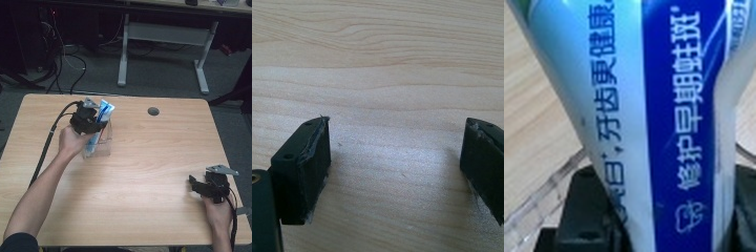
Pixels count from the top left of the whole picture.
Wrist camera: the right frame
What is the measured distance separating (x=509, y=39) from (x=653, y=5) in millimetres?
246

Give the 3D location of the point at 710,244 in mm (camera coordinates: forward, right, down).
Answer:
(78, 13, 19)

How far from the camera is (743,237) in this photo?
0.08m

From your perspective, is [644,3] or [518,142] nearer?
[644,3]

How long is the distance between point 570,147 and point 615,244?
0.17m

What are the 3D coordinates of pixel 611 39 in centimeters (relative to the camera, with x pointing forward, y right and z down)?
(6.7, -0.3, -1.1)

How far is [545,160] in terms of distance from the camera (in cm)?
24.4

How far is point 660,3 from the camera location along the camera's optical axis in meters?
0.07

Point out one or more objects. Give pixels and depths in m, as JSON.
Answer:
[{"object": "toothpaste tube", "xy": [671, 75], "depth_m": 0.068}]

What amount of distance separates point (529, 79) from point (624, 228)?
21.0cm

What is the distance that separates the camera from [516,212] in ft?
0.73

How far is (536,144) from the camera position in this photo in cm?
25.0

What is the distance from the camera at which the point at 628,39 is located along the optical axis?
0.220 feet

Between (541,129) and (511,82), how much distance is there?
1.49 inches

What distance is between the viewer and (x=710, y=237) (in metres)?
0.08

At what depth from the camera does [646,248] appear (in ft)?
0.25
